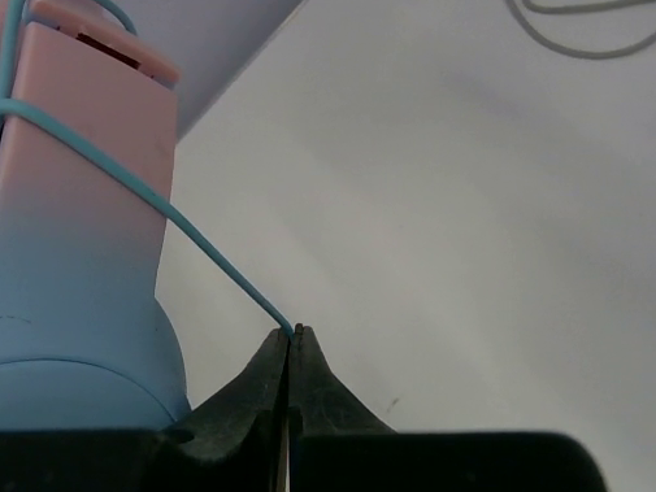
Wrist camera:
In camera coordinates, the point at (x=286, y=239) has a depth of 44cm.
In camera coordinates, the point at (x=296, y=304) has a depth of 40cm.
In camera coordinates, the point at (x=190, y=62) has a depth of 64cm.
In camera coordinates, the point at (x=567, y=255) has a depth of 30cm.
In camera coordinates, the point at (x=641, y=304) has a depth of 27cm.
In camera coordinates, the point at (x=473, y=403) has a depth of 29cm.
